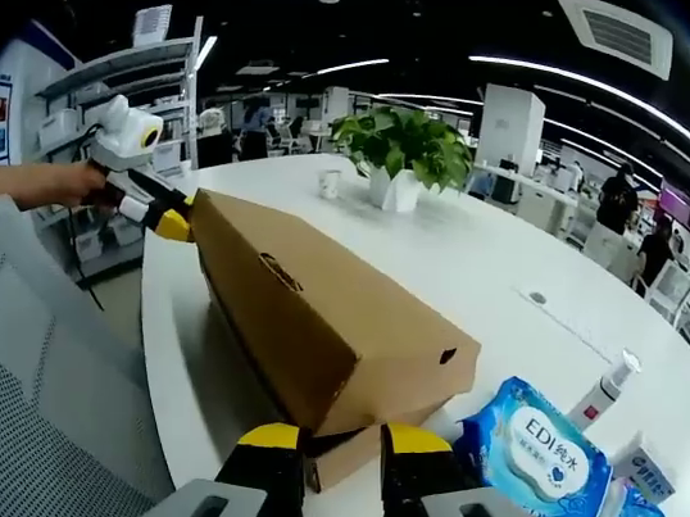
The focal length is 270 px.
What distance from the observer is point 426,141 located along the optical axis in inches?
24.20

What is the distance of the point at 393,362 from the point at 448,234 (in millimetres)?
606

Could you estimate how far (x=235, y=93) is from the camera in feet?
17.55

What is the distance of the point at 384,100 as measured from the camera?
20.212 ft

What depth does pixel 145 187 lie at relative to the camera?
25.7 cm

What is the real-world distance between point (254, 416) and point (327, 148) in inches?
239.68

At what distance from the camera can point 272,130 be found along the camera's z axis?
5521 mm

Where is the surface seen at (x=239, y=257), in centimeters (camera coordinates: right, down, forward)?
(-6.2, -0.2, 15.0)

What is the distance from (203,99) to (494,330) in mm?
7119

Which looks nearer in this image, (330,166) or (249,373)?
(249,373)

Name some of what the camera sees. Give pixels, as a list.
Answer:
- small tube [603,389]

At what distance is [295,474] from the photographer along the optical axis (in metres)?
0.06

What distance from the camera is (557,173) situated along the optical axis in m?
3.71

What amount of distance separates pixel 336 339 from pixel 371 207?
0.70 meters

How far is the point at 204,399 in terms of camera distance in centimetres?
21.4

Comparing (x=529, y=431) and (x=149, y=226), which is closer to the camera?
(x=529, y=431)

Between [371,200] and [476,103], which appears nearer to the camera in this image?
[371,200]

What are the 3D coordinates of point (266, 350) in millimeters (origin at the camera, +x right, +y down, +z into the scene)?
(-36, 41, 115)
